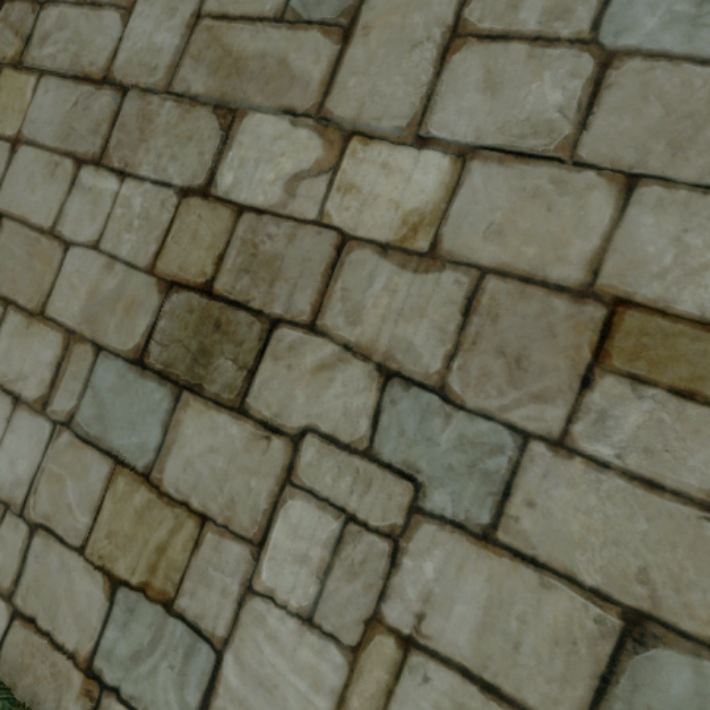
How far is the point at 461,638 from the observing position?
1.48 m

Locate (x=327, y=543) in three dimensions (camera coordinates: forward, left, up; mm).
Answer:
(1627, 95, -580)

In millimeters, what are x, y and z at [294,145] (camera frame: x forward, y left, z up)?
(1757, 225, 760)

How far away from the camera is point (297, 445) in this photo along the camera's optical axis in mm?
1680

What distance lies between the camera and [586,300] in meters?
1.45

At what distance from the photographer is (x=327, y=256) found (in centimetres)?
169

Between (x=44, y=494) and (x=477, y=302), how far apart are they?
5.97ft

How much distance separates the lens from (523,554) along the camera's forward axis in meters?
1.45

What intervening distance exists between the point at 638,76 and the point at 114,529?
2265 mm

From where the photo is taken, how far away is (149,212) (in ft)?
6.39

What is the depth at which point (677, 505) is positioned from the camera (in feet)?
4.45

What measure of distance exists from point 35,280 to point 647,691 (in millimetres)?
2524

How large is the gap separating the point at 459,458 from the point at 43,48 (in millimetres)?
2659

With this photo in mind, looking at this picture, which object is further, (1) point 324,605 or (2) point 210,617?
(2) point 210,617

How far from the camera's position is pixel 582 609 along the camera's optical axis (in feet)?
4.61

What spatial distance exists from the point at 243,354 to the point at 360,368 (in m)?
0.43

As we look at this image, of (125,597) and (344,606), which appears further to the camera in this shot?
(125,597)

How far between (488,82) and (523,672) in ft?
5.53

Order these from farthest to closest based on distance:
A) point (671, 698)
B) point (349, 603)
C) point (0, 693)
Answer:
point (0, 693), point (349, 603), point (671, 698)

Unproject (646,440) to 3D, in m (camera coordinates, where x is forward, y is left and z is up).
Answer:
(1.38, -0.73, -0.21)

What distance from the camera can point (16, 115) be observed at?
88.5 inches

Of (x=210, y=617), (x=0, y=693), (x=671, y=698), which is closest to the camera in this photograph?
(x=671, y=698)

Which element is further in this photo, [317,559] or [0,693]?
[0,693]
